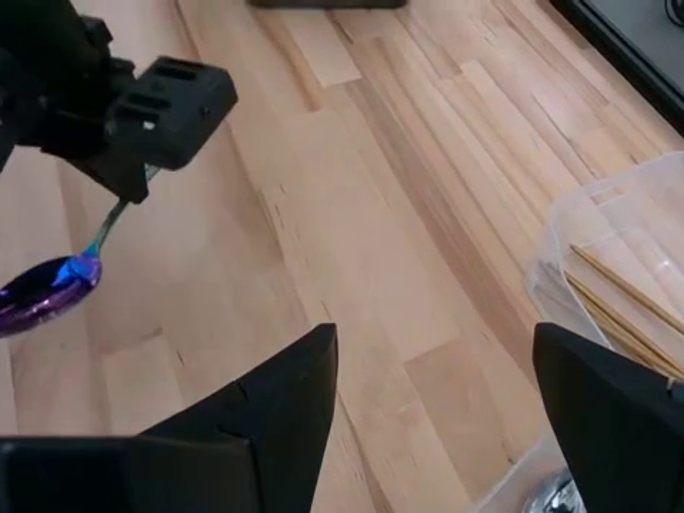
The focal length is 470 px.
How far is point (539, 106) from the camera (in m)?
0.446
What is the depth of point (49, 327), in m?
0.308
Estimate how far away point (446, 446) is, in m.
0.292
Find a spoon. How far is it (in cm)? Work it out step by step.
Pixel: (49, 290)
Opposite edges: (46, 261), (78, 304)
Size in pixels = sqrt((78 - 46)^2 + (304 - 261)^2) = 54 px
Physical size ≈ 2.9 cm
Distance from the camera = focal length * physical size / size in pixels = 470 * 2.9 / 54 = 25.2 cm
